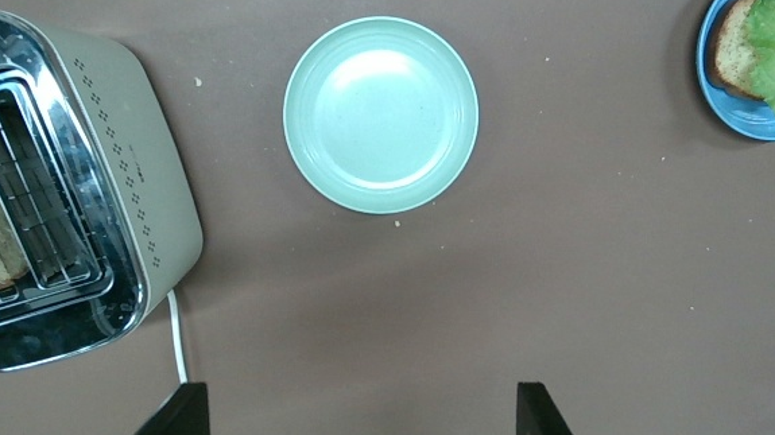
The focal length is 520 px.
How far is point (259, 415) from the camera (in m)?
0.599
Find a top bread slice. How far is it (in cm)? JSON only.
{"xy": [731, 51], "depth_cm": 55.6}
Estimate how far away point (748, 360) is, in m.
0.651
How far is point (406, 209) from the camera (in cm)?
55.3
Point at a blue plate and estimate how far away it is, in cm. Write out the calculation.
Position in the image: (380, 108)
Opposite edges: (380, 18), (380, 213)
Apparent span = 213 − 18 = 195 px
Actual span ≈ 19.8 cm
Depth = focal length × actual span / apparent span = 520 × 19.8 / 195 = 52.8 cm
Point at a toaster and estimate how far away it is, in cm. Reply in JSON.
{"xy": [72, 155], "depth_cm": 35.6}
